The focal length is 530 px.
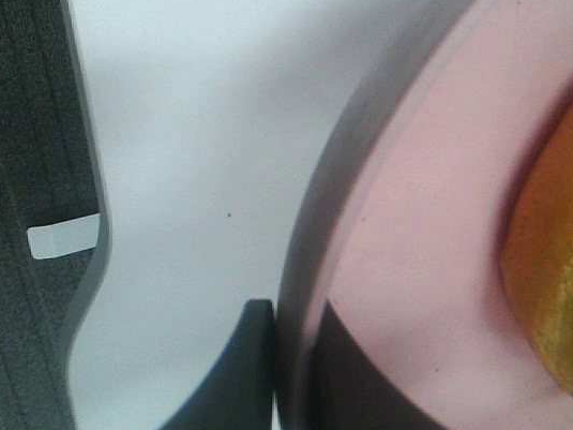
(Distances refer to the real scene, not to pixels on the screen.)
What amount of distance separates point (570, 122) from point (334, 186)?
3.02 inches

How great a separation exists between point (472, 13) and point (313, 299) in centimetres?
5.1

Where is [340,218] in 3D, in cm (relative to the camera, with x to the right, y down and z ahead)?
(0.9, 0.1, 8.6)

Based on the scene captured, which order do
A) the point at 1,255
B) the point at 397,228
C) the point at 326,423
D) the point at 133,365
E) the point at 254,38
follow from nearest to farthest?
the point at 326,423 → the point at 397,228 → the point at 254,38 → the point at 133,365 → the point at 1,255

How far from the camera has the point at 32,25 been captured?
817mm

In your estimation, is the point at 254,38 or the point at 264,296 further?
the point at 264,296

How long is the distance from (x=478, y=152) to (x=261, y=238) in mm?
111

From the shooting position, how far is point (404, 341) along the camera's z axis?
138 millimetres

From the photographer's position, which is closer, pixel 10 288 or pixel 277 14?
pixel 277 14

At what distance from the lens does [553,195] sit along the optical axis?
0.134 m

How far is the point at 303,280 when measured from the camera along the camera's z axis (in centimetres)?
9.5

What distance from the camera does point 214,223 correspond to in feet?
0.692

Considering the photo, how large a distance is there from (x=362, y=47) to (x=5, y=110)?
2.645 feet

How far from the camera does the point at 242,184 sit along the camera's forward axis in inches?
8.22

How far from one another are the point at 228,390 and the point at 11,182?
933mm

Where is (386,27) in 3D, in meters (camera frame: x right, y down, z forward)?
(0.039, -0.073, 0.209)

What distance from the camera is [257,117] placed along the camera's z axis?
0.198 metres

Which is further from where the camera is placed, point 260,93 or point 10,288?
point 10,288

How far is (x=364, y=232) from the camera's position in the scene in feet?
0.391

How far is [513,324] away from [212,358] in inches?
5.19

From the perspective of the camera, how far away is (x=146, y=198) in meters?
0.197

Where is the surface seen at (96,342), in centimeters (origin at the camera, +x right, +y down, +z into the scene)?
(-7.5, 5.0, 21.3)

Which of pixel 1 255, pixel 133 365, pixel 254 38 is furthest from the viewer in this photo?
pixel 1 255
